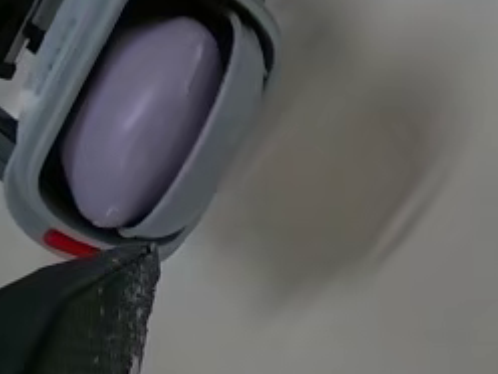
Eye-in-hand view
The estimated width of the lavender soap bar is 1 inch.
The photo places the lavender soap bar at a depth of 7 inches.
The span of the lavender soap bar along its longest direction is 2 inches.
